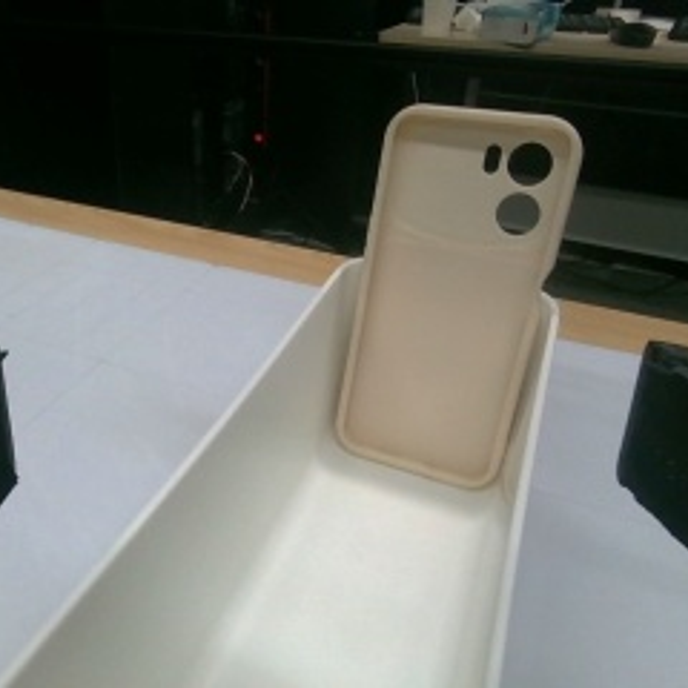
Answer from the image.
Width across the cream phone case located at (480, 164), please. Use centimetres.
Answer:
I'd put it at 8 cm.
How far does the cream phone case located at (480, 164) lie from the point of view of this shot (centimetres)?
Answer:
About 27 cm.
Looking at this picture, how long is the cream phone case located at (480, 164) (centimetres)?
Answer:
17 cm.
